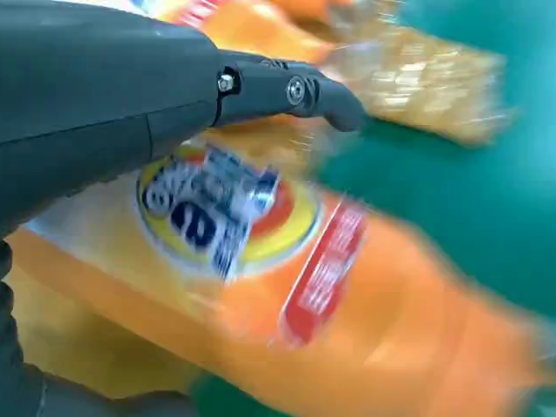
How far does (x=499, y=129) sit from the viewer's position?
29.1 centimetres

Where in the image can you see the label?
[217, 209]

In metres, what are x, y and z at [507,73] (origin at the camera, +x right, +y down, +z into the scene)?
(0.211, -0.124, 0.347)

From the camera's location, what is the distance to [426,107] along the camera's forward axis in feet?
0.949

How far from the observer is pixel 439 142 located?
0.275 meters

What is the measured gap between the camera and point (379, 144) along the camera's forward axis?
0.879ft

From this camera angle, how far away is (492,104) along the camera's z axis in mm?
310

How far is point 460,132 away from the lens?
0.914 ft

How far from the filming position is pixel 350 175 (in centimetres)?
24.7

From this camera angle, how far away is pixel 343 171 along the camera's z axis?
0.248 metres
